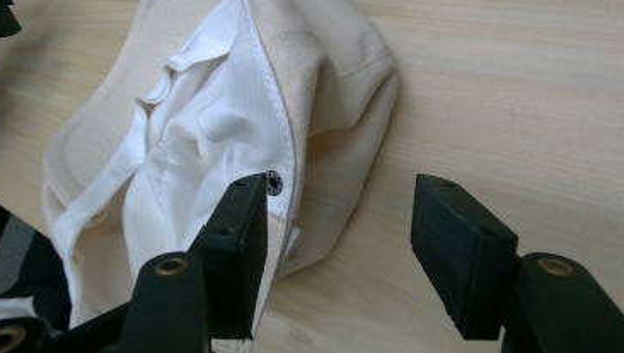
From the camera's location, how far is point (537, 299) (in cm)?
6.1

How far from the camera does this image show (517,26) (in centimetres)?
18.0

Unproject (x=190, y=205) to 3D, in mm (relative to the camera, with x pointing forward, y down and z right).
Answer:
(181, 14, -60)

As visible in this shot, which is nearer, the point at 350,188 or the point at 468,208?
the point at 468,208

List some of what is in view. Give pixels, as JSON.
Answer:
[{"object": "cap", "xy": [205, 128]}]

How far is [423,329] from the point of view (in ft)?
0.555

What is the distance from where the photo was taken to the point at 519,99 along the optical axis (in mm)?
173

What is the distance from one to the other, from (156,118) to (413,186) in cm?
16.0

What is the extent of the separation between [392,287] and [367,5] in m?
0.160

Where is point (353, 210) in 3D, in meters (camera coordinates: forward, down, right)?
(0.195, 0.018, 0.022)

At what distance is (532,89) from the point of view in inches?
6.73

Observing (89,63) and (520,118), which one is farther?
(89,63)

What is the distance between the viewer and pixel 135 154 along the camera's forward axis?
0.225 metres

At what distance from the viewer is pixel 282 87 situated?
0.418ft

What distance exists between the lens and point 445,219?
0.083m

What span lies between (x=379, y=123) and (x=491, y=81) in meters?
0.058

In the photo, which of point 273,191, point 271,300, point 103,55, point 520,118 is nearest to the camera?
point 273,191

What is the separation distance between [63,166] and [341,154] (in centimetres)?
17.9
